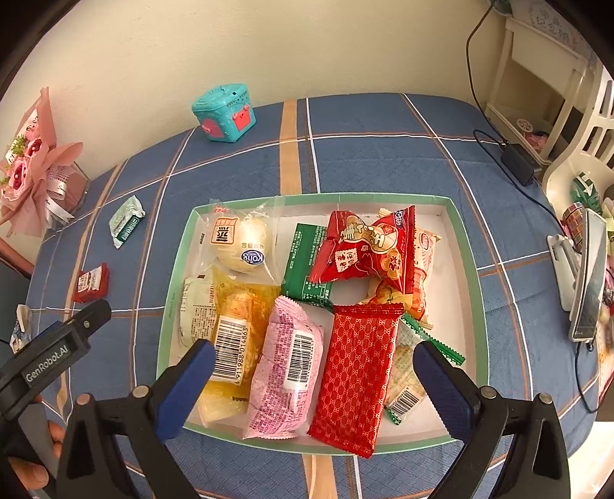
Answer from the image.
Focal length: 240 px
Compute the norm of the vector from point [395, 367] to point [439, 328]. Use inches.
roughly 3 in
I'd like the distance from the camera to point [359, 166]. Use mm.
roughly 287 mm
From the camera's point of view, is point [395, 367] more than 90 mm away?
yep
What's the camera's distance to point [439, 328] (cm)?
roughly 18 cm
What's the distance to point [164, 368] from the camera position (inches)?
roughly 7 in
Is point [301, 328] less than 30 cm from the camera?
yep
